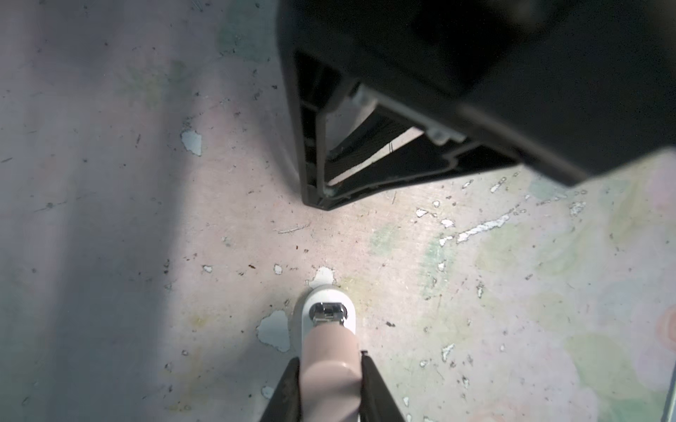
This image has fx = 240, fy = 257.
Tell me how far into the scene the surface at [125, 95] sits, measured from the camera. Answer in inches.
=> 4.6 in.
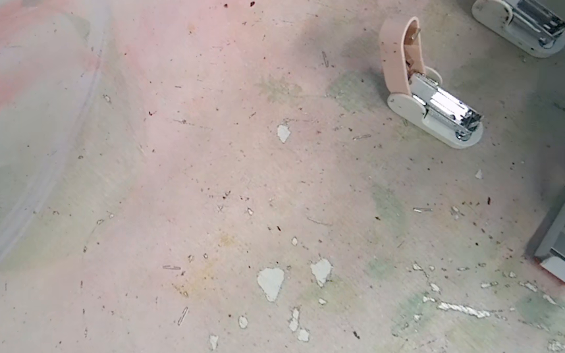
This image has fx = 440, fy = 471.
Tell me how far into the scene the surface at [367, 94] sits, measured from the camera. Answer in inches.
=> 13.9 in.
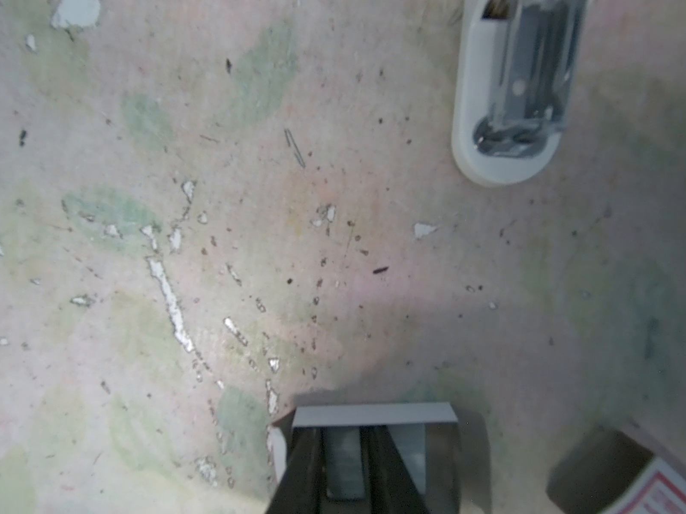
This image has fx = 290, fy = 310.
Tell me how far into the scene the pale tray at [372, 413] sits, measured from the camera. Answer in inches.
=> 3.6 in.
